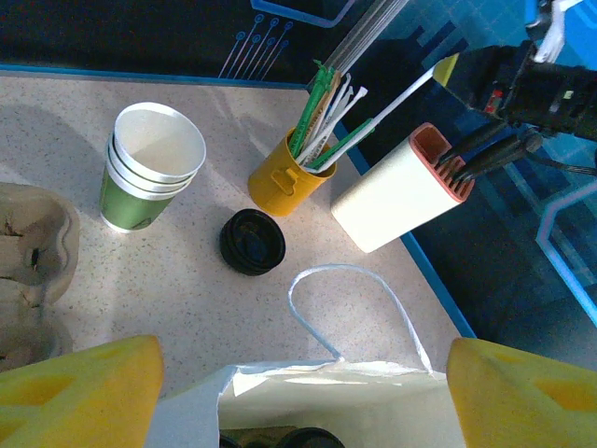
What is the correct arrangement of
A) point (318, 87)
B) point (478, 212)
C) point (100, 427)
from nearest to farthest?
1. point (100, 427)
2. point (318, 87)
3. point (478, 212)

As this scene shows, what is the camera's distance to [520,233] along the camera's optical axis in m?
0.67

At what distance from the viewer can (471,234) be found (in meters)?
0.73

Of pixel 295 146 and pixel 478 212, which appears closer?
pixel 295 146

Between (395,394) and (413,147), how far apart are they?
0.36 metres

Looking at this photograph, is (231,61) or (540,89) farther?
(231,61)

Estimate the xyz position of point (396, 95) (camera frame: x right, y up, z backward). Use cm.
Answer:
(21.0, 27.3, -77.2)

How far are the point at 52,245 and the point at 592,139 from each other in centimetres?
49.4

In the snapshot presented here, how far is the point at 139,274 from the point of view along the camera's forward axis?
41.9 cm

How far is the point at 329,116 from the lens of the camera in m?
0.54

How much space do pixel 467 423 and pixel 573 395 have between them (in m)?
0.02

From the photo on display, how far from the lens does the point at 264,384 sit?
223 millimetres

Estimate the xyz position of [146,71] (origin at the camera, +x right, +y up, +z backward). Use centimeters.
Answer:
(-25.0, 25.1, -59.4)

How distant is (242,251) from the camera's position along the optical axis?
0.47 m

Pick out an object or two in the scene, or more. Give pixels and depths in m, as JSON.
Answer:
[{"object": "yellow cup", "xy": [280, 182], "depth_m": 0.530}]

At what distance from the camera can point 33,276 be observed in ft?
1.05

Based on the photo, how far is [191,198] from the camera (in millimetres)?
513

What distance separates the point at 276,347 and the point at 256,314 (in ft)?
0.17
